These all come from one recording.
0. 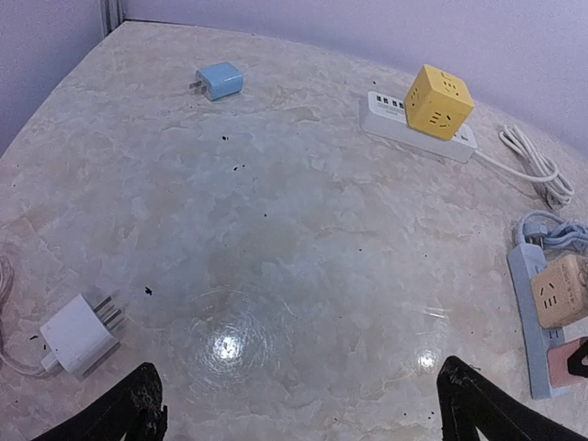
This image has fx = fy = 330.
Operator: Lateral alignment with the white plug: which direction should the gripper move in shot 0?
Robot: left
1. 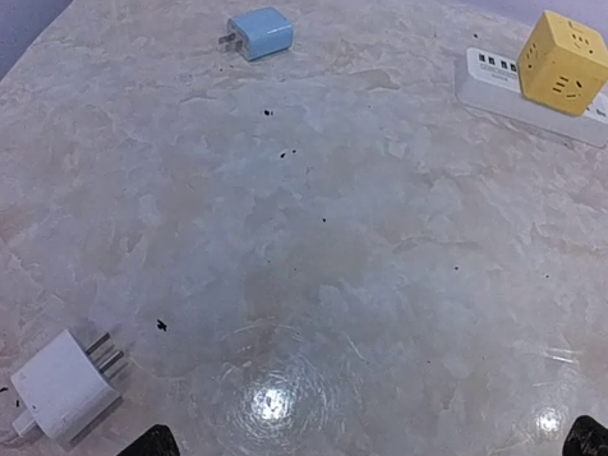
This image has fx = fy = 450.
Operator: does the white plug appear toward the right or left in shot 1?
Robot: left
